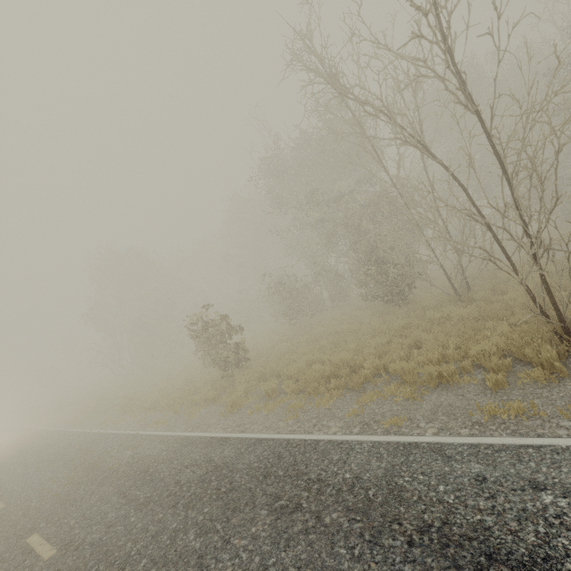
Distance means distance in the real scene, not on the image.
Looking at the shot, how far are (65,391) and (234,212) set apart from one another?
3448 centimetres

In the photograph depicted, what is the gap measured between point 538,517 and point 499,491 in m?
0.43

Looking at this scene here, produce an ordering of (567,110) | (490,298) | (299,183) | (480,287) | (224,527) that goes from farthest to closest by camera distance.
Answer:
(299,183), (567,110), (480,287), (490,298), (224,527)

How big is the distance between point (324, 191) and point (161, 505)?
1896 centimetres

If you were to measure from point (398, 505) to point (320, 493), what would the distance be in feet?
3.80

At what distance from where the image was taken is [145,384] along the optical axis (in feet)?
66.2

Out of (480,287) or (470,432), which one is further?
(480,287)

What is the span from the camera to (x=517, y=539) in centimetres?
274

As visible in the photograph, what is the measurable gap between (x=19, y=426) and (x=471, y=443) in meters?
32.8

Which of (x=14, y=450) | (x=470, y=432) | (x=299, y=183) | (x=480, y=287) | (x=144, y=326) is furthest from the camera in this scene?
(x=144, y=326)

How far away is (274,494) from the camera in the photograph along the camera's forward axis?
4566mm

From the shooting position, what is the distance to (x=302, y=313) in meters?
21.5

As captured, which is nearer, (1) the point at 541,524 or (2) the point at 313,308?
(1) the point at 541,524

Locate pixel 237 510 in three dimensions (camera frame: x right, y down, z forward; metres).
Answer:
(-0.75, 3.54, 4.49)

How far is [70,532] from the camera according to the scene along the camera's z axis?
18.3ft

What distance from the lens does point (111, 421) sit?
47.4 ft

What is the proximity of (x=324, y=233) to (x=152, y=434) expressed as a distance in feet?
44.6

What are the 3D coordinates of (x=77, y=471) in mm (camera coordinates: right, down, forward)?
(-6316, 5640, 8656)

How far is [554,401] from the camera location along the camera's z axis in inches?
184

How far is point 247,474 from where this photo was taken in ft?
17.7

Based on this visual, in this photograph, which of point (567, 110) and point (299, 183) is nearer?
point (567, 110)

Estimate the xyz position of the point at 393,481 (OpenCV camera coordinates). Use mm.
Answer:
(1504, 2740, 3994)

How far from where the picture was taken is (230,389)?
11.5 m
